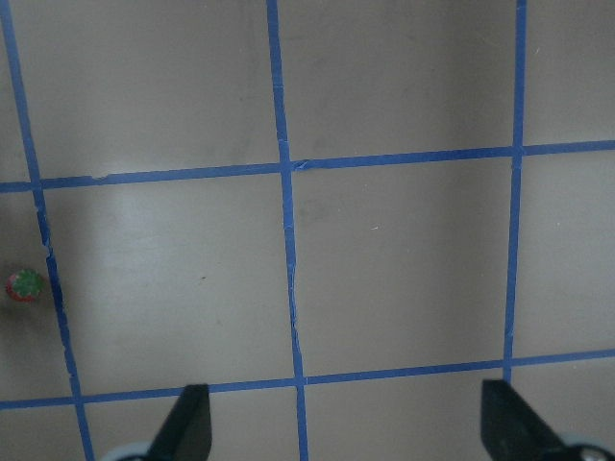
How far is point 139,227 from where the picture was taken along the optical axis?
449mm

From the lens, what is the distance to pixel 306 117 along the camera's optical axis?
17.04 inches

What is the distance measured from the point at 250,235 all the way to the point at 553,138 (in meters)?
0.32

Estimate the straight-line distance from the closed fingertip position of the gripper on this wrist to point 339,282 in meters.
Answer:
0.32

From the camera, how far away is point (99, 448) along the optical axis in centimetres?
50.5

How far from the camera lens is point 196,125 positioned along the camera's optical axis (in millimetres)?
429

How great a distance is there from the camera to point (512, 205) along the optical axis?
46.5 centimetres

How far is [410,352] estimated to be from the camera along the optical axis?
1.635ft

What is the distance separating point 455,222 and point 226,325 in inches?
10.43

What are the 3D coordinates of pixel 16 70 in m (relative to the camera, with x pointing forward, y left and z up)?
(0.408, 0.269, 0.148)

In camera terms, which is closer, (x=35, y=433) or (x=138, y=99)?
(x=138, y=99)

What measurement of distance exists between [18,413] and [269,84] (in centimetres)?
44.8

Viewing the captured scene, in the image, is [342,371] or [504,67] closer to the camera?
[504,67]

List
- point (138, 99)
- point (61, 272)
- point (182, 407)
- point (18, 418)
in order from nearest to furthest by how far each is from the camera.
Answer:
1. point (182, 407)
2. point (138, 99)
3. point (61, 272)
4. point (18, 418)

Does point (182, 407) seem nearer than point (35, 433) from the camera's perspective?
Yes

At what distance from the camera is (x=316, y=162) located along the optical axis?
444 mm

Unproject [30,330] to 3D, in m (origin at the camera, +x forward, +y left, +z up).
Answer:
(0.467, 0.293, -0.104)

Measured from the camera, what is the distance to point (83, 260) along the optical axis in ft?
1.49

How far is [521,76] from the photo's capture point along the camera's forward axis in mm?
435

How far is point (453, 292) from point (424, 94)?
21.0cm

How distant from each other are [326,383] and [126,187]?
299 millimetres

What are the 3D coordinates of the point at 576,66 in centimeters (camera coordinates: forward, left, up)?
(43.6, -26.2, 16.2)

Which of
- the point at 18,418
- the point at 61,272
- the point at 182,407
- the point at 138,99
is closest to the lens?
the point at 182,407

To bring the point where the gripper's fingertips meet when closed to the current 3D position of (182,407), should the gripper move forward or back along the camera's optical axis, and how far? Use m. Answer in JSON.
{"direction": "back", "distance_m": 0.033}

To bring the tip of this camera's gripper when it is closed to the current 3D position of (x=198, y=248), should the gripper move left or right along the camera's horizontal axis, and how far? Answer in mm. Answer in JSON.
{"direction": "left", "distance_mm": 125}

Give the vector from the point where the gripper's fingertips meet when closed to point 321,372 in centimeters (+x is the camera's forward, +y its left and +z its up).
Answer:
(33.8, -0.2, -9.9)

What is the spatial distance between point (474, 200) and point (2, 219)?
474 mm
